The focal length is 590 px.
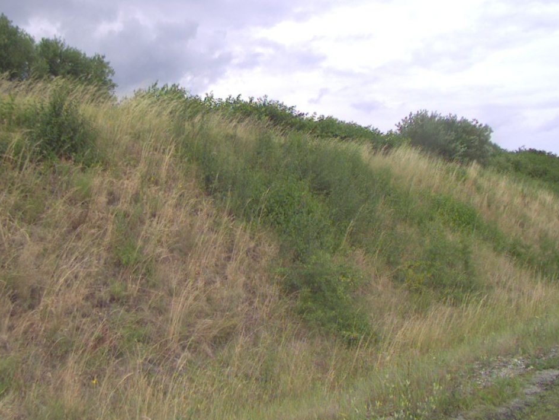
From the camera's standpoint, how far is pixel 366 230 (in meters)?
13.8

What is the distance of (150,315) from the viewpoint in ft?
23.7

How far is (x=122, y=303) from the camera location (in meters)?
7.20

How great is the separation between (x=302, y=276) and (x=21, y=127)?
515cm

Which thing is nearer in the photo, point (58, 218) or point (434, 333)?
point (58, 218)

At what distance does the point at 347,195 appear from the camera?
41.2 feet

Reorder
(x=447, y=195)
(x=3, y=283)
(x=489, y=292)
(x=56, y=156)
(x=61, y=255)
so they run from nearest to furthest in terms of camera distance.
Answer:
(x=3, y=283), (x=61, y=255), (x=56, y=156), (x=489, y=292), (x=447, y=195)

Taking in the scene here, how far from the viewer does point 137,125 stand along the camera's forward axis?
40.0 feet

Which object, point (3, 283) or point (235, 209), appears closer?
point (3, 283)

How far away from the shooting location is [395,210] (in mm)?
14778

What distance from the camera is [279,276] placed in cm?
942

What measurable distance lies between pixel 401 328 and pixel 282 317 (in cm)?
195

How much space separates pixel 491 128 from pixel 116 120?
50163mm

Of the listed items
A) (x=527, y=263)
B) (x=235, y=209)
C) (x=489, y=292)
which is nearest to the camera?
(x=235, y=209)

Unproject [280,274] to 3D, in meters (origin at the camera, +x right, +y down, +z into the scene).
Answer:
(-0.01, 1.00, 9.46)

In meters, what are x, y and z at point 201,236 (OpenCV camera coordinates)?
(-1.26, 0.41, 9.30)

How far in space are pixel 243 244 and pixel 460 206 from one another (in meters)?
11.4

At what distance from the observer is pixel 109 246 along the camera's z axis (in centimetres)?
799

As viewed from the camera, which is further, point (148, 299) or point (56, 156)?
point (56, 156)

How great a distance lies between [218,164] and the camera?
11874 millimetres

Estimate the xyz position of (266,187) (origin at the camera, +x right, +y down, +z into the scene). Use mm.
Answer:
(-296, -447, 12261)

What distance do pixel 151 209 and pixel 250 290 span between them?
6.70ft

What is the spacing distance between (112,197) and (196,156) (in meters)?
3.32
